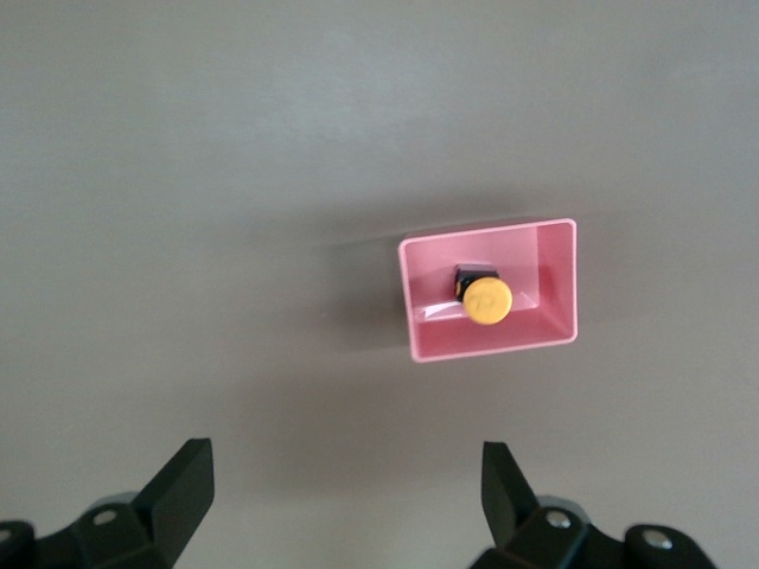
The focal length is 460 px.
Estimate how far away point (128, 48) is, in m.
0.39
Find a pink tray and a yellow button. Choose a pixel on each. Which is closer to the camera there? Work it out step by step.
Pink tray: pixel (534, 255), depth: about 44.6 cm
Yellow button: pixel (489, 299), depth: about 37.1 cm
Comparison: 37.1 < 44.6
Closer: yellow button
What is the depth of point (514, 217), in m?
0.44
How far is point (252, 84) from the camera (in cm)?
39.7
